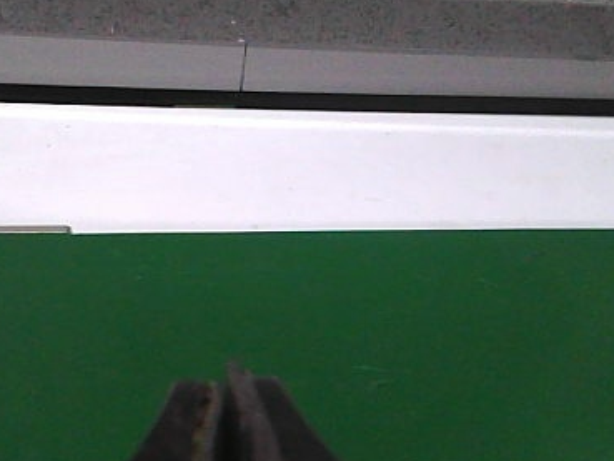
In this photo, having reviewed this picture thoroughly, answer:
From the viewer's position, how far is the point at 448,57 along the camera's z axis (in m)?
0.580

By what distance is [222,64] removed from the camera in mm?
557

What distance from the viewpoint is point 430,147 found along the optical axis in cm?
58.0

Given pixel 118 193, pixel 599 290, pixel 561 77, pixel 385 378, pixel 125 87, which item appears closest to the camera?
pixel 385 378

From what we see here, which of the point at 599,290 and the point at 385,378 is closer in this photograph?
the point at 385,378

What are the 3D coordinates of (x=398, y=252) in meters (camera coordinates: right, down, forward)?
(0.045, 0.011, 0.409)

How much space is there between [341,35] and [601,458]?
311 millimetres

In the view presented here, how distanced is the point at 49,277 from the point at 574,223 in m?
0.343

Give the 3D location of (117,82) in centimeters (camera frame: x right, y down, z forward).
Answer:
(-13.1, -10.3, 55.9)

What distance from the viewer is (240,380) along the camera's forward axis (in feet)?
0.380

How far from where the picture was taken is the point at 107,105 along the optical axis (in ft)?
1.856

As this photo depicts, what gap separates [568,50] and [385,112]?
0.126 metres

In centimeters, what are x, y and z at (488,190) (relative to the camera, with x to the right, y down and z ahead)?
(11.9, -2.6, 55.8)

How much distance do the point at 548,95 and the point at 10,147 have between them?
1.263 ft

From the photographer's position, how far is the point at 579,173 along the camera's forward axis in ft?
1.916

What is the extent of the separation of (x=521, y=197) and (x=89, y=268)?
0.307 meters

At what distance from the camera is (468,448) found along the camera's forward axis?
0.339 m

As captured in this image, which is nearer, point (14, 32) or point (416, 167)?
point (14, 32)

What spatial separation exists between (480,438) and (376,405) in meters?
0.043

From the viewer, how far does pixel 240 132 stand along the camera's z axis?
0.562 metres

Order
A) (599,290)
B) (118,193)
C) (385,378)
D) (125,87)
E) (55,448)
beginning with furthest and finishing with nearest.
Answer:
(125,87), (118,193), (599,290), (385,378), (55,448)

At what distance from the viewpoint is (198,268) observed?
38.2cm

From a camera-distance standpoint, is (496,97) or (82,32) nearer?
(82,32)
